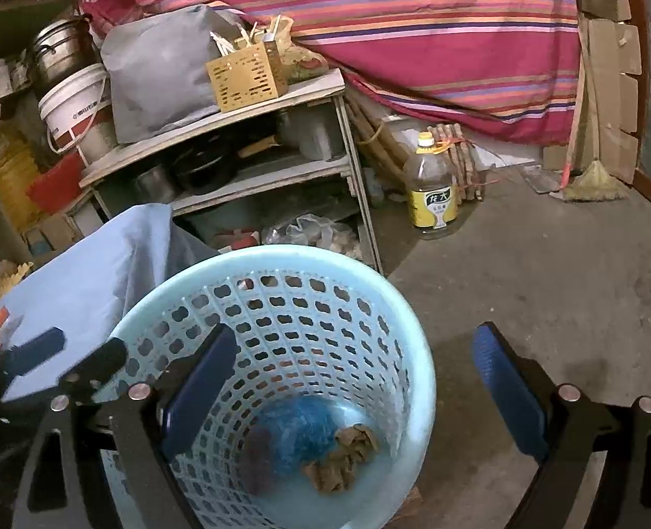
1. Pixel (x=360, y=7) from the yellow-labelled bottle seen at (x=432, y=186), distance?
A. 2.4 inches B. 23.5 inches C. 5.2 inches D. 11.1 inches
B
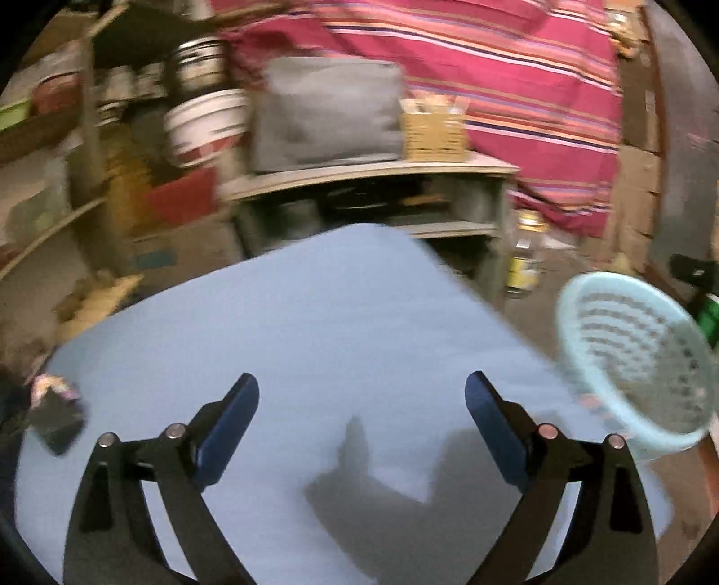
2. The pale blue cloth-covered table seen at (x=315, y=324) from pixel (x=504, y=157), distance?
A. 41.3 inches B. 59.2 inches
A
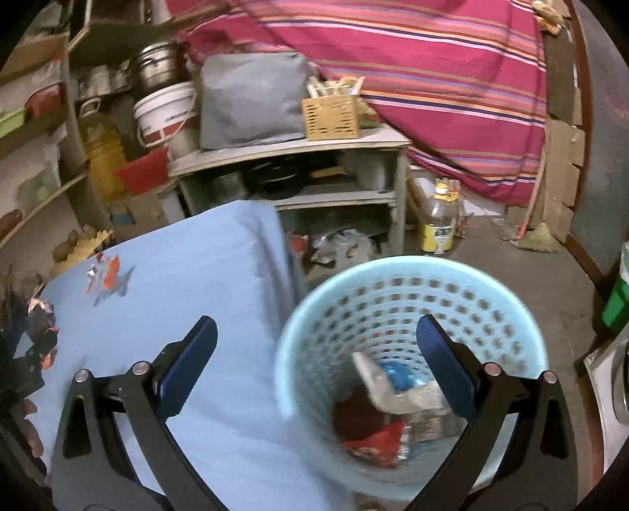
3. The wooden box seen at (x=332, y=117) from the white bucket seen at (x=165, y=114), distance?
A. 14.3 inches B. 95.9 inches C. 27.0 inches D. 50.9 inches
C
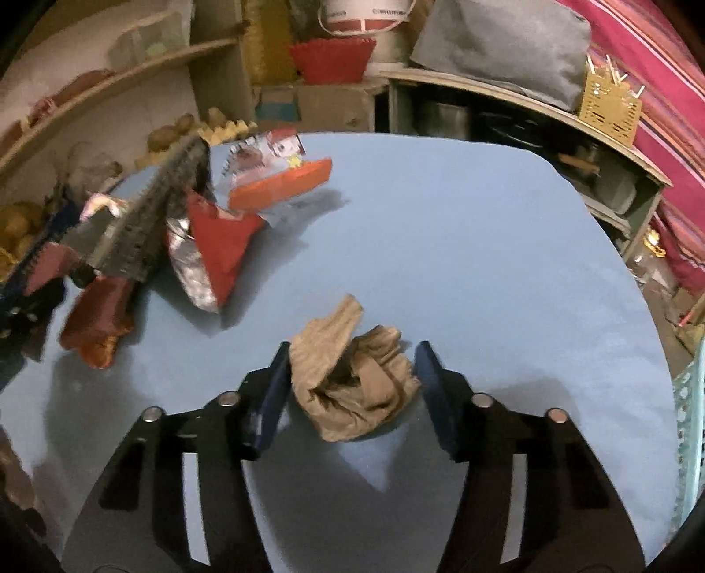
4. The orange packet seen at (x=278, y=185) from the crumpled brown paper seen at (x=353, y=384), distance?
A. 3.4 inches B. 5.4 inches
B
